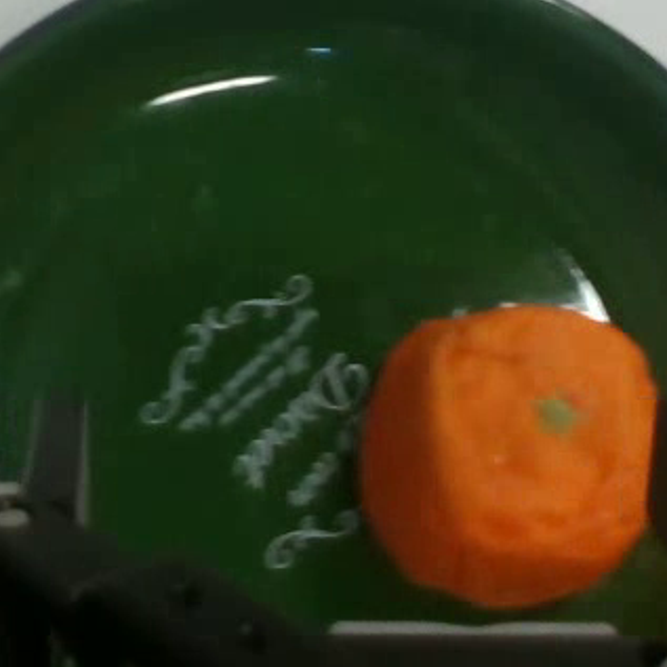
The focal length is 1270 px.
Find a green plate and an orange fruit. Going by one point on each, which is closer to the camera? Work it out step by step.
Green plate: at (320, 158), depth ≈ 32.5 cm
Orange fruit: at (510, 455), depth ≈ 25.0 cm
Depths: 25.0 < 32.5
Closer to the camera: orange fruit
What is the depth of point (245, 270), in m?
0.315
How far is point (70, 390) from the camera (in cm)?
30.4
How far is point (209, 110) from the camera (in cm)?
32.8
